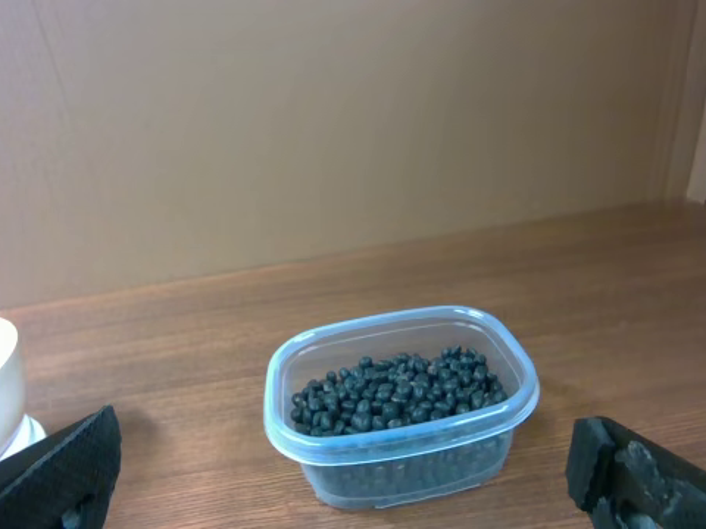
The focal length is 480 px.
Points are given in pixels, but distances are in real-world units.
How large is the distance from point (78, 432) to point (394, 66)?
543 mm

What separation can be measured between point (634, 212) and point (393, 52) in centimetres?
38.9

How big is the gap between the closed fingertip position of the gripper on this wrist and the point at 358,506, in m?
0.219

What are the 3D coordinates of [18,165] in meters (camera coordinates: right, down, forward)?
(-0.386, -0.115, 0.545)

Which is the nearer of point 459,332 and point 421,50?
point 459,332

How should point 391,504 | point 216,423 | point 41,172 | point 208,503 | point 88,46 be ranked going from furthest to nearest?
point 41,172 → point 88,46 → point 216,423 → point 208,503 → point 391,504

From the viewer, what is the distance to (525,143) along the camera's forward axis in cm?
60.7

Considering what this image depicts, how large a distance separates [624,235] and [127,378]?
57.9cm

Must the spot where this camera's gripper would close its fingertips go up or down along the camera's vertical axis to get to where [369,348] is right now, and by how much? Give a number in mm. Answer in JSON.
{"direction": "down", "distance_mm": 27}

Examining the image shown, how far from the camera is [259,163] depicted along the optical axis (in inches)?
22.73

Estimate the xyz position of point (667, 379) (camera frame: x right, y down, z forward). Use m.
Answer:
(0.237, 0.087, 0.357)

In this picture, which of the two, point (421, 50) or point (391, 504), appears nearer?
point (391, 504)

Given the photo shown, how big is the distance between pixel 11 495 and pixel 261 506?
0.879 feet

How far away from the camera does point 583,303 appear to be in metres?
0.462

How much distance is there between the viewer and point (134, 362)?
0.467 metres

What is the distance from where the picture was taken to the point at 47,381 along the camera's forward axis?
1.501ft

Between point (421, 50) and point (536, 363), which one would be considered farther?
point (421, 50)

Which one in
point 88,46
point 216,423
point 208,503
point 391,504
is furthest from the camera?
point 88,46

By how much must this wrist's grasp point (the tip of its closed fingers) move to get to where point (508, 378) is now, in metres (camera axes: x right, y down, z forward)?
(0.098, 0.037, 0.204)

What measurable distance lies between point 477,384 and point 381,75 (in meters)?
0.385

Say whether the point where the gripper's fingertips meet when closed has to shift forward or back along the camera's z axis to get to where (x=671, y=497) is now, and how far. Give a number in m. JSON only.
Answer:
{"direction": "back", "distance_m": 0.027}

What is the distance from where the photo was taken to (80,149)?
0.546m

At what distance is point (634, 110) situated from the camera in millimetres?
606

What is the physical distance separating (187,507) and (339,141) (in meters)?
0.418

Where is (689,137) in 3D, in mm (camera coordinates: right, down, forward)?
(449, -170, 631)

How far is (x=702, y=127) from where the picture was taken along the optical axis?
2.046ft

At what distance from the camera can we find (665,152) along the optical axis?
2.087ft
